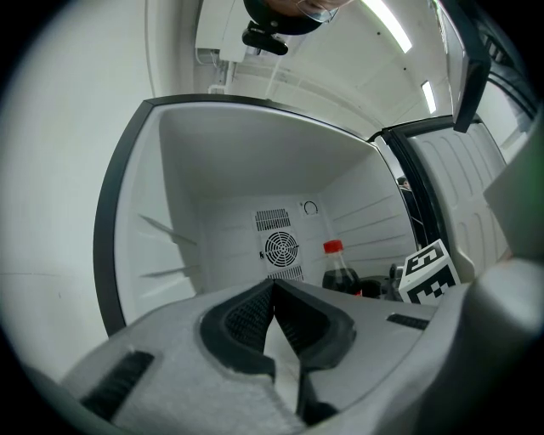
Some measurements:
From the lens, the point at [170, 148] is about 4.4 inches away.
The depth at the point at [191, 145] is 5.1 inches.
Between the point at [289, 181] and the point at [206, 272], the object deeper in the scene is the point at [289, 181].
Between the point at [272, 109] and the point at [367, 230], the more distant from the lens is the point at [367, 230].
The distance between the lens and the point at [346, 159] is 9.2 inches.
The point at [170, 148] and the point at [289, 181] sit about 8.9 inches from each other.
